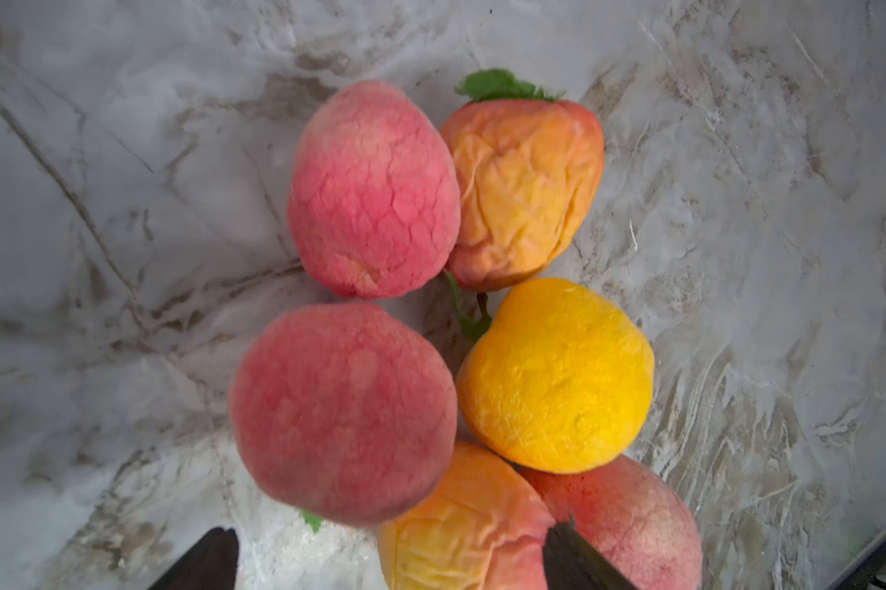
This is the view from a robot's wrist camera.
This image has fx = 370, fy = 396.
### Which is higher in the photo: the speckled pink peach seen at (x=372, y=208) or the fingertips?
the speckled pink peach seen at (x=372, y=208)

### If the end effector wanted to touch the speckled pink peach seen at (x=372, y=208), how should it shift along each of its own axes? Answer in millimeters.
left: 5 mm, up: 70 mm and forward: 44 mm

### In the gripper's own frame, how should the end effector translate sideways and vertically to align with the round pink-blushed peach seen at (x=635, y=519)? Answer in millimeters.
right: 88 mm and down: 29 mm

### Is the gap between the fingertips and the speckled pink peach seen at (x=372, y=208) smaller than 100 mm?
yes

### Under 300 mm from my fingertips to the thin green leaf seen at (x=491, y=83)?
yes

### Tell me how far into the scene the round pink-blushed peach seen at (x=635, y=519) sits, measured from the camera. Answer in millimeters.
135 mm

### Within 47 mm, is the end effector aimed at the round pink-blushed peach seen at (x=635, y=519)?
no

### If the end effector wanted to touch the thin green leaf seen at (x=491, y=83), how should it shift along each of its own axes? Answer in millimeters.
right: 38 mm, up: 103 mm and forward: 103 mm

